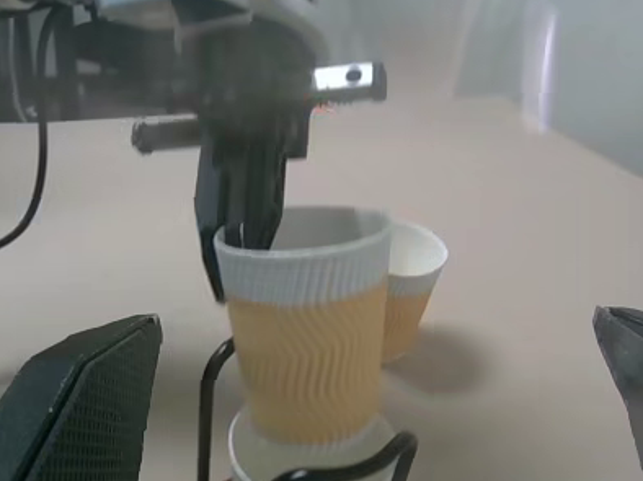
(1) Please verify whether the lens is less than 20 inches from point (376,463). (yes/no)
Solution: yes
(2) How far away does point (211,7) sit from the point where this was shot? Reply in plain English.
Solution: About 7.9 inches from the camera.
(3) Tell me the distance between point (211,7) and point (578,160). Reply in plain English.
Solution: Close to 30.9 inches.
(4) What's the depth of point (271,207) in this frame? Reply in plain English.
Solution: 10.2 inches from the camera.
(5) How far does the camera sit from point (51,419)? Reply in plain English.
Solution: That's 2.6 inches.
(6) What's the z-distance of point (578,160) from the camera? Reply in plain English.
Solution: Its depth is about 34.8 inches.
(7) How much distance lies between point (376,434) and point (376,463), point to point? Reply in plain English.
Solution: Approximately 0.8 inches.
